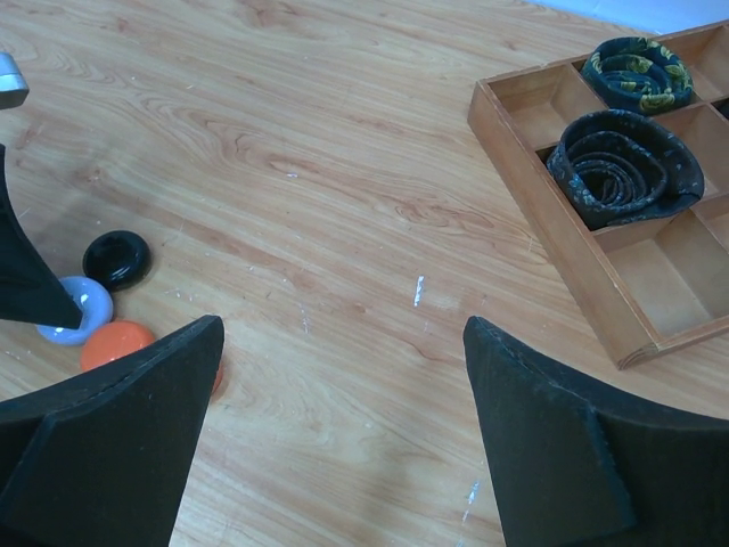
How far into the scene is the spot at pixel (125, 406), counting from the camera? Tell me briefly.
Seen from the camera, the spot at pixel (125, 406) lies at a depth of 90mm.
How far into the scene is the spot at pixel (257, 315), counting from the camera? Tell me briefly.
Seen from the camera, the spot at pixel (257, 315) lies at a depth of 334mm.
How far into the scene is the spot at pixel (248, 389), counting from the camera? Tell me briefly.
Seen from the camera, the spot at pixel (248, 389) lies at a depth of 308mm.
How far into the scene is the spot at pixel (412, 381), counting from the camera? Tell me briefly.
Seen from the camera, the spot at pixel (412, 381) lies at a depth of 310mm.
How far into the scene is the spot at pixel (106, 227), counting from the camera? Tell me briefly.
Seen from the camera, the spot at pixel (106, 227) lies at a depth of 372mm.
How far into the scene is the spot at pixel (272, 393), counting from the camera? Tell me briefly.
Seen from the camera, the spot at pixel (272, 393) lies at a depth of 306mm.
